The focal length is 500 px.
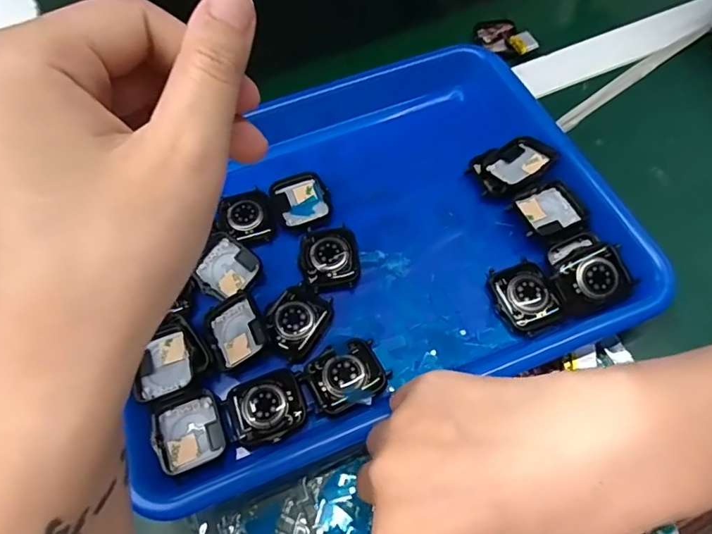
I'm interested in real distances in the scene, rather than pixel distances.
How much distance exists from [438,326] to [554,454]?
0.148m

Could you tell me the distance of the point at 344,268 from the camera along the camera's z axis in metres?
0.324

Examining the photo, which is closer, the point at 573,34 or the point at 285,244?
the point at 285,244

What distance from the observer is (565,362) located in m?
0.301

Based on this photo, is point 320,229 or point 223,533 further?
point 320,229

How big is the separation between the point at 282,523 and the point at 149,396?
0.101 metres

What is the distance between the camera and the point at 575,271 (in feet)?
1.000

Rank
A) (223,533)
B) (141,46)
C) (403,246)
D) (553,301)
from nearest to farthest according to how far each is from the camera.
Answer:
1. (141,46)
2. (223,533)
3. (553,301)
4. (403,246)

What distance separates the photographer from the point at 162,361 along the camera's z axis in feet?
0.968

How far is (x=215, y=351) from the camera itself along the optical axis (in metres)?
0.301

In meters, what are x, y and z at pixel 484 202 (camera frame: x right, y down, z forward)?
(0.088, -0.044, 0.348)

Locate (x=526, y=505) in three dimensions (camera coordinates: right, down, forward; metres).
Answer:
(0.056, 0.078, 0.167)

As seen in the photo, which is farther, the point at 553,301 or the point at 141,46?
the point at 553,301

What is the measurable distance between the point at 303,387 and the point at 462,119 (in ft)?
0.764

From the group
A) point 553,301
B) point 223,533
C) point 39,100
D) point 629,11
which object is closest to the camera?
point 39,100

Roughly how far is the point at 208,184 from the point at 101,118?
1.18 inches

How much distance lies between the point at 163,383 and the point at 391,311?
0.143 meters

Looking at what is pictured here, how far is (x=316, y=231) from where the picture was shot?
338 mm

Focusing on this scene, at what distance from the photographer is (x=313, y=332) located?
305 millimetres

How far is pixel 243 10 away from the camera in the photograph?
0.145 metres

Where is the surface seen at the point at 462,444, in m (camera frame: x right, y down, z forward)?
(0.038, 0.064, 0.183)

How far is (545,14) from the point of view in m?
1.038

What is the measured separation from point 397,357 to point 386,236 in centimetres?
8.5
